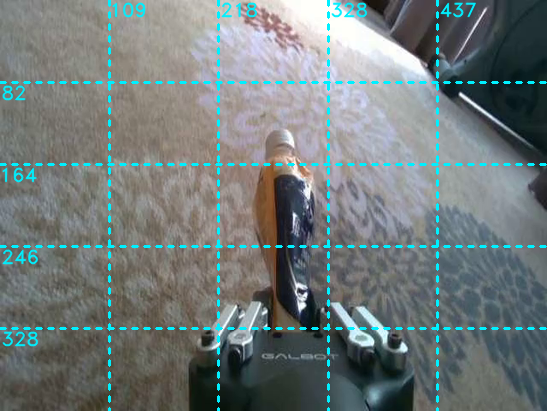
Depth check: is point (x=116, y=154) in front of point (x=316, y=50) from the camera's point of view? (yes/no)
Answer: Yes.
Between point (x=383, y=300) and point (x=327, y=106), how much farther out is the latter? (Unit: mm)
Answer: Roughly 293 mm.
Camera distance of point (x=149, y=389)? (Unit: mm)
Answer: Roughly 212 mm.
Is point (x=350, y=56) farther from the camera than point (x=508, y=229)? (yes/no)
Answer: Yes.
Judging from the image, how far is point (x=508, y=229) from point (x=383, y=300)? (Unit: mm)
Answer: Roughly 553 mm.
